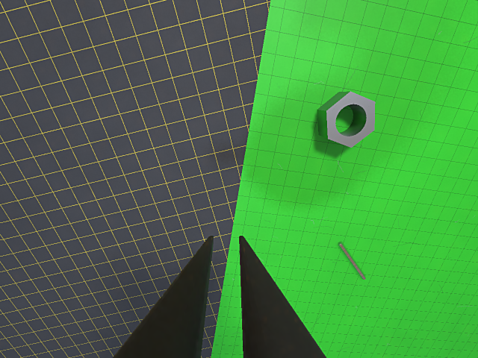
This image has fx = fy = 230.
Q1. For a straight-on approach to the driver bit at (351, 260), what lateral and vertical repositioning does the gripper need first?
A1. right: 109 millimetres / down: 70 millimetres

Q2. how far forward along the approach axis is the driver bit at (351, 260) relative to the finger tips
A2. 61 millimetres

Q3. For the fingertips to meet the nut at (358, 121), what sideways, vertical and forward/back shift is required?
A3. right: 92 millimetres / up: 53 millimetres / forward: 60 millimetres

Q4. How far must the end effector travel sideways and vertically to aim directly at the spot at pixel (138, 256)?
A4. left: 78 millimetres / down: 60 millimetres

